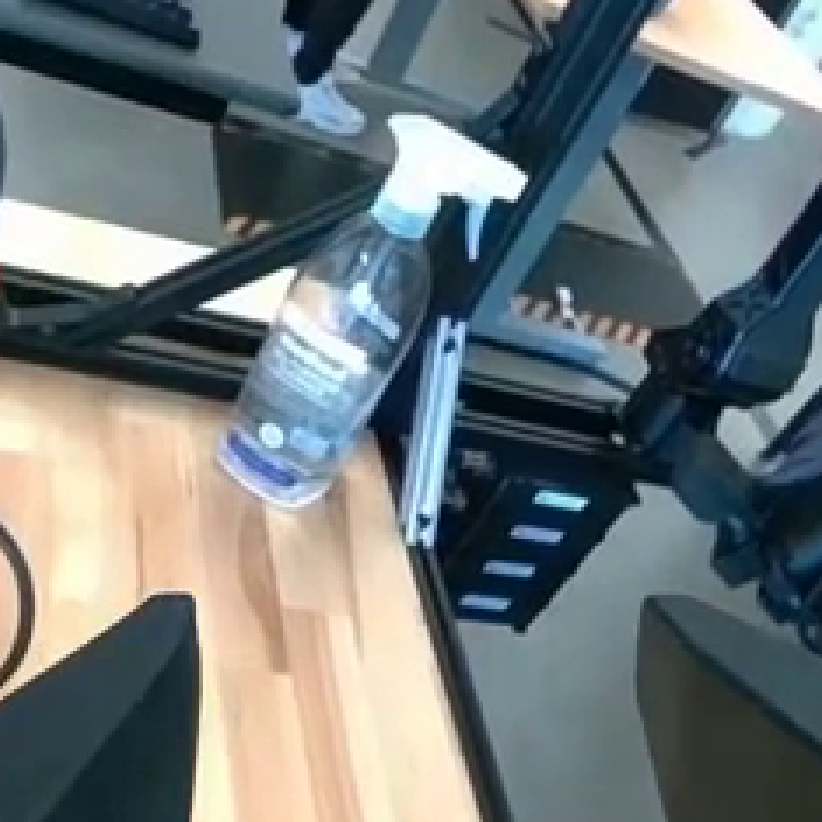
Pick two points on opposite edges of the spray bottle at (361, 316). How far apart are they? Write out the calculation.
True size ≈ 7.9 cm
Endpoints: (298, 278), (412, 347)
Size in pixels = √((412 − 298)² + (347 − 278)²) = 133 px
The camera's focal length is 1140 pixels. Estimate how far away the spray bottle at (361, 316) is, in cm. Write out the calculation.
Depth = focal length × true size / size in pixels = 1140 × 7.9 / 133 = 67.7 cm
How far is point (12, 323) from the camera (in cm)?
72.2
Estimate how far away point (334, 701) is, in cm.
62.9
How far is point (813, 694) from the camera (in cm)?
8.2
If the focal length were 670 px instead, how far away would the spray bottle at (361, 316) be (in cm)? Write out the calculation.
Depth = focal length × true size / size in pixels = 670 × 7.9 / 133 = 39.8 cm
